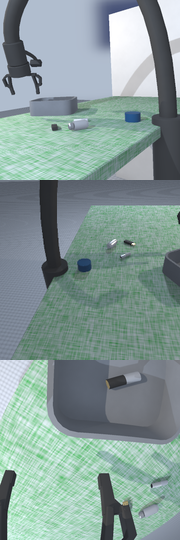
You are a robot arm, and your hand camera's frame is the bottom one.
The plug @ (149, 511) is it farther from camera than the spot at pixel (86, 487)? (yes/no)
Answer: yes
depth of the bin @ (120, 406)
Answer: Its depth is about 0.195 m.
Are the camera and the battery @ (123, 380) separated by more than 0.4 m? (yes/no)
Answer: no
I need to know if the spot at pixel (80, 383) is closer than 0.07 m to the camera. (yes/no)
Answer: no
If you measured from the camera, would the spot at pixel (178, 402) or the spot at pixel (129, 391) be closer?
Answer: The spot at pixel (178, 402) sits closer.
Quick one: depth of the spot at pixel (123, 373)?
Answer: Depth: 0.172 m.
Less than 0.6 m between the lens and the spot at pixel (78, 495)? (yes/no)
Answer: yes
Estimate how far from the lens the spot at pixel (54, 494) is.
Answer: Depth: 0.263 m.
